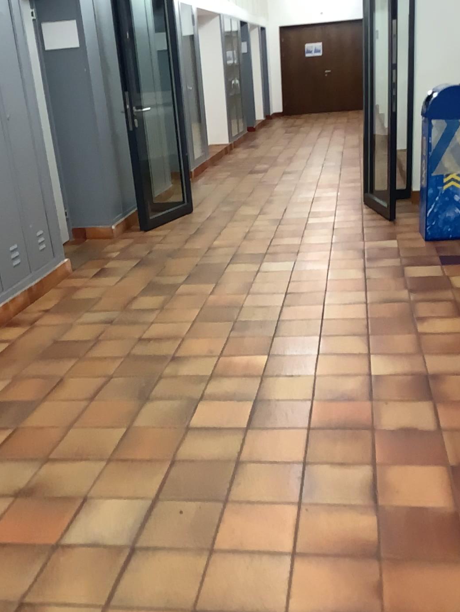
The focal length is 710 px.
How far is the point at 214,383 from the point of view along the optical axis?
3.22 m

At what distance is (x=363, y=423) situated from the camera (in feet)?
9.07

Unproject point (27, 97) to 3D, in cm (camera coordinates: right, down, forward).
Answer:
(-136, -140, 483)

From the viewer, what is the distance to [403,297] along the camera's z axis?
13.6 ft

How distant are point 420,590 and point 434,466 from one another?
0.63m

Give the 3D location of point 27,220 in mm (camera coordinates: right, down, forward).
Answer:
(-1367, -576, 4802)

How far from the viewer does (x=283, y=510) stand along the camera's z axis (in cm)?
226

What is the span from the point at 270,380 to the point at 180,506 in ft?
3.29

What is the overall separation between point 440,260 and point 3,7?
129 inches

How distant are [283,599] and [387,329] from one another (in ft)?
6.66

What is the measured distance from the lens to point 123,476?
254 centimetres

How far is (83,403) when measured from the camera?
313cm

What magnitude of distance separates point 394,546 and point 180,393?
1.34 m

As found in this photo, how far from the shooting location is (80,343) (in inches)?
151

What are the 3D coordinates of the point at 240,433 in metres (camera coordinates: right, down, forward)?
(0.04, 0.50, 2.76)

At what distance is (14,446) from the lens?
2.81 meters

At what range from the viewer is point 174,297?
14.6 ft
